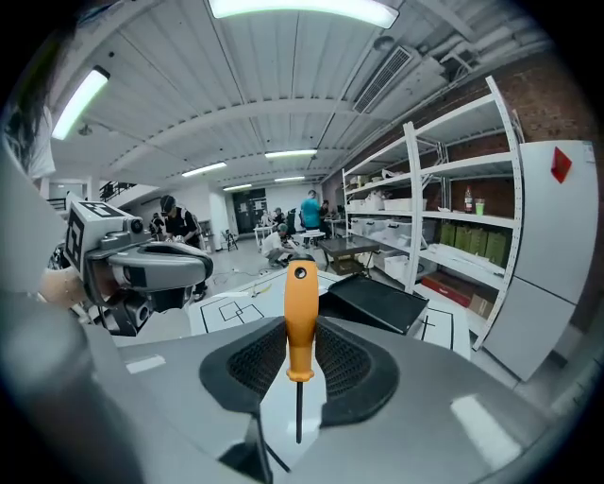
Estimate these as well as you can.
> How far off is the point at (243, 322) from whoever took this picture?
Approximately 0.40 m
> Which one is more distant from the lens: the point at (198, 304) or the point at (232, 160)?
The point at (232, 160)
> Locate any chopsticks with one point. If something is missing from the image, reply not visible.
not visible
